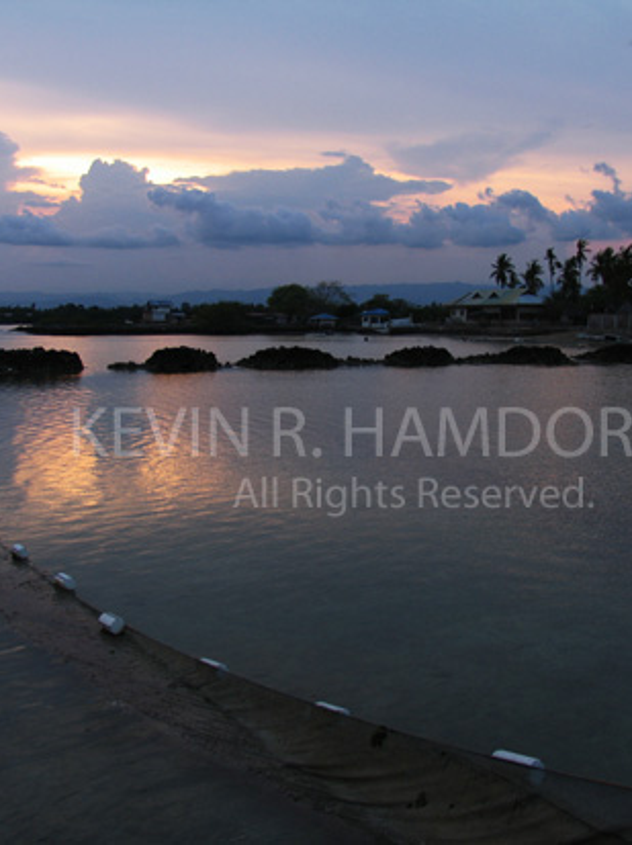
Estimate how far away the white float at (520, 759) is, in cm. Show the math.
Edges: (491, 753), (544, 766)
True size ≈ 33.2 cm
Size in the image = √((544 − 491)² + (766 − 753)²) = 55 px
Focal length ≈ 770 px
Depth = focal length × true size / size in the image = 770 × 33.2 / 55 = 464.8 cm
